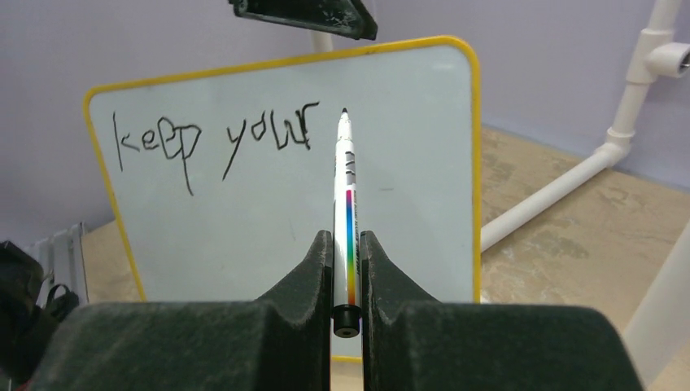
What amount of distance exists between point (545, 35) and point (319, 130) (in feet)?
1.512

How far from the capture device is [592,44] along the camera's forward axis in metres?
0.498

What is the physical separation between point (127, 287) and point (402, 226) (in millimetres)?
449

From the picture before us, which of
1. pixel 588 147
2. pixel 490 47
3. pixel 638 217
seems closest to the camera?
pixel 638 217

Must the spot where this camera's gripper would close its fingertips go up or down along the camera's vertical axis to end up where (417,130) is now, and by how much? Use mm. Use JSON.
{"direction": "up", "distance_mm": 79}

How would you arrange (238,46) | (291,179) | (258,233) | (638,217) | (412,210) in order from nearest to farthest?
(412,210) → (291,179) → (258,233) → (638,217) → (238,46)

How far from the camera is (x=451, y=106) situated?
0.846 ft

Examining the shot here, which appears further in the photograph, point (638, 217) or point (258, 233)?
point (638, 217)

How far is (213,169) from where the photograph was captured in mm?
325

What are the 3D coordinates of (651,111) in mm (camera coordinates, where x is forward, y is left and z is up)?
(483, -415, 123)

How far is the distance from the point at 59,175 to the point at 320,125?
1.864 ft

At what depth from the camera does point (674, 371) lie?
0.303 meters

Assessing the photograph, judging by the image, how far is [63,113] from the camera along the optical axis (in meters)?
0.566

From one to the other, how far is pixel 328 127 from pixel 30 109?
1.794 feet

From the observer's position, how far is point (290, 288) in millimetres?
85

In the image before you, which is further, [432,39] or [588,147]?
[588,147]

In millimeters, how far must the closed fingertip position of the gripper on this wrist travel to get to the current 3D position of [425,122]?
156

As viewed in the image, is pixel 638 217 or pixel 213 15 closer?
pixel 638 217

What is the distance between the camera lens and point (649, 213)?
444 millimetres

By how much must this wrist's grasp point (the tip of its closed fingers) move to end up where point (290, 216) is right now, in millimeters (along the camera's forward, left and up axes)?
(168, 52, 12)

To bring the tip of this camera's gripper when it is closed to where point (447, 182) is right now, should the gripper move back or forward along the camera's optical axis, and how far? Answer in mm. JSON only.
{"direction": "forward", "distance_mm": 125}

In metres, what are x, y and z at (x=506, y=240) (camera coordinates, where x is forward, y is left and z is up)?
(0.451, -0.199, -0.051)

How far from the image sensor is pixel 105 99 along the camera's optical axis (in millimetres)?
336

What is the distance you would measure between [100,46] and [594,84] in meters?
0.767

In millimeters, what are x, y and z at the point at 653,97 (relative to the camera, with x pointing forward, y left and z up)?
(472, -409, 139)

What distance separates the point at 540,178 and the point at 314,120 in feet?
1.314

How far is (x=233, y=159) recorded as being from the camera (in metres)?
0.317
